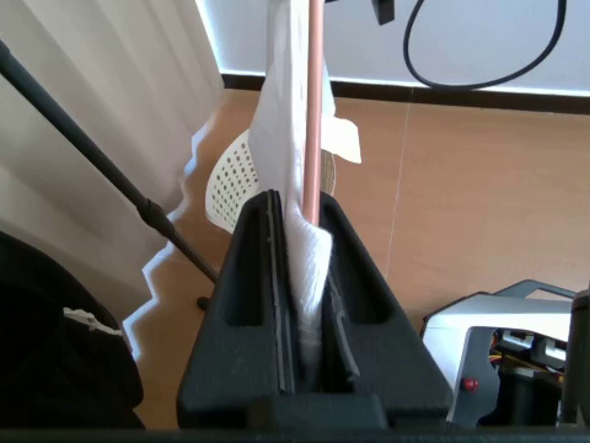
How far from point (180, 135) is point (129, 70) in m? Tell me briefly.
Between point (129, 70) and point (180, 135), the distance is 0.39 m.
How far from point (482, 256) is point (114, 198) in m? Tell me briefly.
Between point (114, 198) and point (482, 256), the distance is 1.14 m.
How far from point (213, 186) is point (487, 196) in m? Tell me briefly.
Between point (487, 196) and point (213, 186), the distance is 0.90 m.
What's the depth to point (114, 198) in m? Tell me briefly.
The camera is separated from point (114, 198) by 1.15 m.
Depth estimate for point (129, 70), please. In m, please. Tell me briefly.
Along the camera's viewing axis, point (129, 70) is 1.11 m out.
